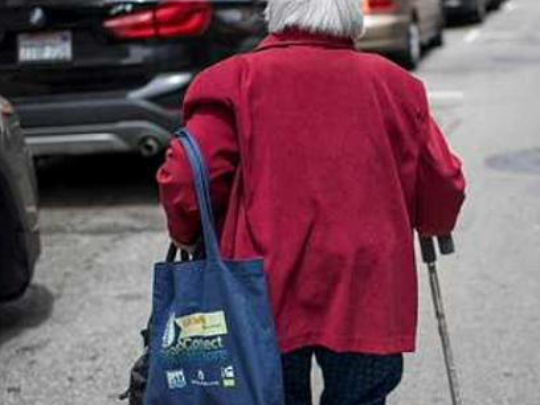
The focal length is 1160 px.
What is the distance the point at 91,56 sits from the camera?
726 cm

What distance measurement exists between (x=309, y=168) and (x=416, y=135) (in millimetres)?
324

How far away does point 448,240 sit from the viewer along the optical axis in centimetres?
331

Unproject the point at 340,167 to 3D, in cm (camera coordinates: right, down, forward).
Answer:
(18, -9, 287)

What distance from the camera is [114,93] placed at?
7299 millimetres

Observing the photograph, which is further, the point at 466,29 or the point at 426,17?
the point at 466,29

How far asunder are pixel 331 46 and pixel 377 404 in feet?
3.18

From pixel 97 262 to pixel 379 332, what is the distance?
3932 millimetres

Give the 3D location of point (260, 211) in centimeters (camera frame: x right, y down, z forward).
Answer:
(-2, 2, 290)

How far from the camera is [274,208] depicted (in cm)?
289

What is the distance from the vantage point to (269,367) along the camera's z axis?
2.82m

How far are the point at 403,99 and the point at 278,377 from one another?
2.52 ft

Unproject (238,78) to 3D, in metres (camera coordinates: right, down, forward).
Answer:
(-0.08, -0.31, 2.90)

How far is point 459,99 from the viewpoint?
11.8m

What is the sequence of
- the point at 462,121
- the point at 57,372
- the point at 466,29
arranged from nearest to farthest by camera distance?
the point at 57,372
the point at 462,121
the point at 466,29

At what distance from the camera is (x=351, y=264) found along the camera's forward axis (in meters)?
2.90

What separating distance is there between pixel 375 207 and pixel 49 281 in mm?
3776

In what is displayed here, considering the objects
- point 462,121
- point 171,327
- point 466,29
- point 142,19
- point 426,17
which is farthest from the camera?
point 466,29

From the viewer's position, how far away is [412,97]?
9.75 feet

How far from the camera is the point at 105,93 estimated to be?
732 centimetres

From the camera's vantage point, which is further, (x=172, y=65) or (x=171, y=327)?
(x=172, y=65)

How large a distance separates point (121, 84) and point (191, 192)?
4.54 metres

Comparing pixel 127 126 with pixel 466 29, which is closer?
pixel 127 126
